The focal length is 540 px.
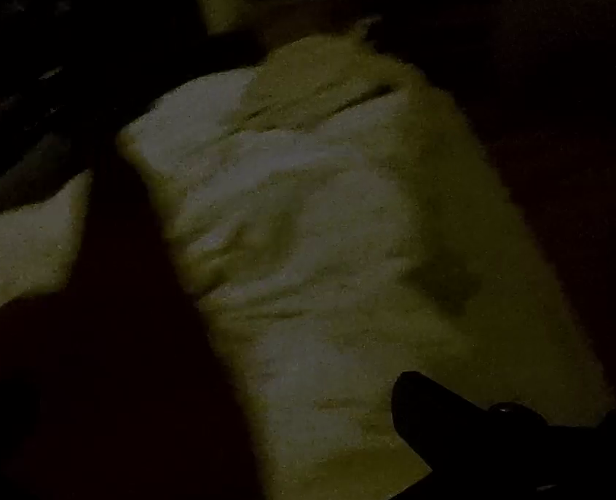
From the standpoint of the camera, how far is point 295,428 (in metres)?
0.261

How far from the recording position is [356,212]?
523 millimetres

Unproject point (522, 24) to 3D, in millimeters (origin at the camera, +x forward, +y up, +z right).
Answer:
(1778, 809, 815)

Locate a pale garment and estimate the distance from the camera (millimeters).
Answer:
[314, 238], 526 millimeters

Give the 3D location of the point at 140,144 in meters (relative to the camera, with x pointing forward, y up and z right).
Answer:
(0.897, 0.183, -0.284)

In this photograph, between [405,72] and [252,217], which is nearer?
[252,217]

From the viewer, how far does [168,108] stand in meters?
1.020

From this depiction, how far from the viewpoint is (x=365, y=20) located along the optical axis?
5.952 ft

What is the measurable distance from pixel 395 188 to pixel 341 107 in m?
0.337

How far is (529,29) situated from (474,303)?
164.4 cm

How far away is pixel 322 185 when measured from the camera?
56.4 cm

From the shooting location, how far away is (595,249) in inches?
49.94

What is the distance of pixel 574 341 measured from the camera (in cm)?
53.2

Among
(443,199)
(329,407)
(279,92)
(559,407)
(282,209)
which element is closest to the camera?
(329,407)

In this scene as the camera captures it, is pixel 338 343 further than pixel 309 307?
No

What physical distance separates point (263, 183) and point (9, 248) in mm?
297

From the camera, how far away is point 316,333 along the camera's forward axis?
32.1 cm

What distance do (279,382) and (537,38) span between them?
1.936 m
